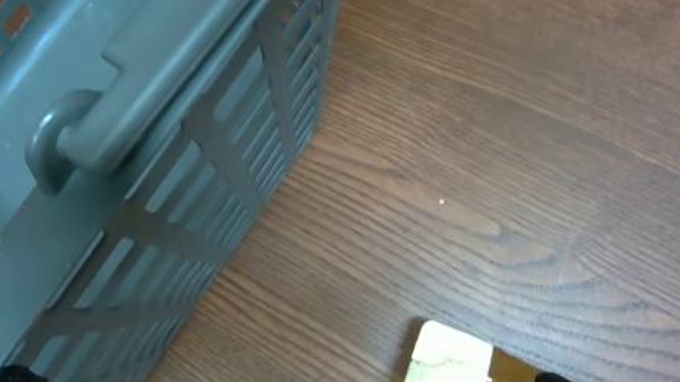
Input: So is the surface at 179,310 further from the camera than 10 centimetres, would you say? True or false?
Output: true
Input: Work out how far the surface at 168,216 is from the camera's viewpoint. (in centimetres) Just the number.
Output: 16.6
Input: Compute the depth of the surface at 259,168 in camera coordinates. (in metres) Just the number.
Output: 0.256
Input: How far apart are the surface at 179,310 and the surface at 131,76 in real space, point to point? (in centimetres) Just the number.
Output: 22.8
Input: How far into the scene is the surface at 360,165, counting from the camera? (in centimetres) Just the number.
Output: 37.4
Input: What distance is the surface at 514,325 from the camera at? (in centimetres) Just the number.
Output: 34.5
